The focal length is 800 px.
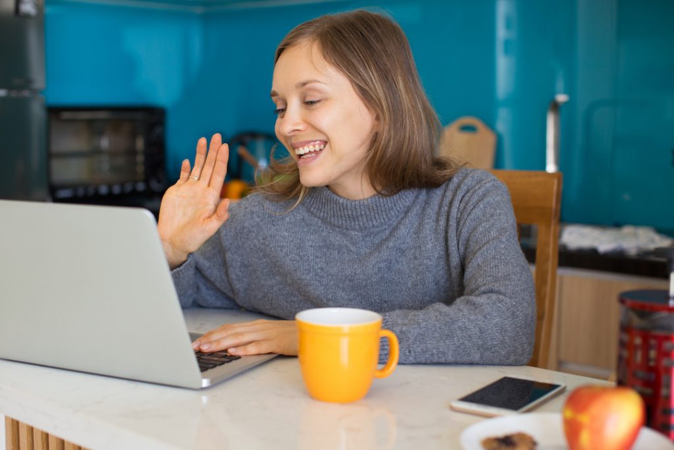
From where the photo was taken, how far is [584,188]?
2877 millimetres

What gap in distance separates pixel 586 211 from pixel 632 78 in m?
0.49

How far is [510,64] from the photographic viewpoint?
303 cm

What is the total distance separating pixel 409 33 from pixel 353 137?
2132 mm

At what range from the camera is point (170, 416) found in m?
0.82

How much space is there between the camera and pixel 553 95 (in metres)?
2.93

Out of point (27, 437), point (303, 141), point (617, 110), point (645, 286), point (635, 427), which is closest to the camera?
point (635, 427)

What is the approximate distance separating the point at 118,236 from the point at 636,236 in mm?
2069

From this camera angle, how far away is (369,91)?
1.33m

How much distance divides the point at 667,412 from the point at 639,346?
6 cm

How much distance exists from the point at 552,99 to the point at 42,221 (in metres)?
2.38

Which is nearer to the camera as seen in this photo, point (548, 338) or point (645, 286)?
point (548, 338)

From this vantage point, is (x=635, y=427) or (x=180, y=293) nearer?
(x=635, y=427)

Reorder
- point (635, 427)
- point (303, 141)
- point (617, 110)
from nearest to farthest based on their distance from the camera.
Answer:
point (635, 427) < point (303, 141) < point (617, 110)

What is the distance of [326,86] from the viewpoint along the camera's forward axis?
1.31 metres

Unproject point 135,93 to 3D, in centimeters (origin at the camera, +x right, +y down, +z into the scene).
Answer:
(-97, -63, 386)

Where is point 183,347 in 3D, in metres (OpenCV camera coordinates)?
(-0.16, 0.13, 0.86)

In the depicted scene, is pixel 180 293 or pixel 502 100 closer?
pixel 180 293

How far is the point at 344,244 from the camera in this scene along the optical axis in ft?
4.53

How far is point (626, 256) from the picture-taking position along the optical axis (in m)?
2.31

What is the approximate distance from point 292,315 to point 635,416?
0.82 metres

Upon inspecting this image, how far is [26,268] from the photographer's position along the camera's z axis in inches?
36.2

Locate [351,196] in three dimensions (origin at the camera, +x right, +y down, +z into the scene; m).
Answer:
(0.02, -0.05, 1.42)
